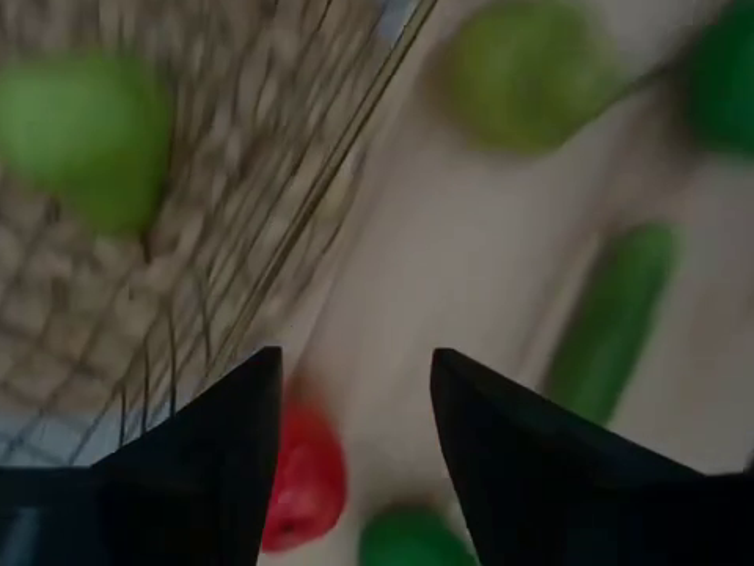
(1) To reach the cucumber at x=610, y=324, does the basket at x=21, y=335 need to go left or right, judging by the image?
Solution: right
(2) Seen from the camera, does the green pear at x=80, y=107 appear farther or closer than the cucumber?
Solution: closer
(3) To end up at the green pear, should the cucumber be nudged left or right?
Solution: left
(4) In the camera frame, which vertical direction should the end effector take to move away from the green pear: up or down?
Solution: down
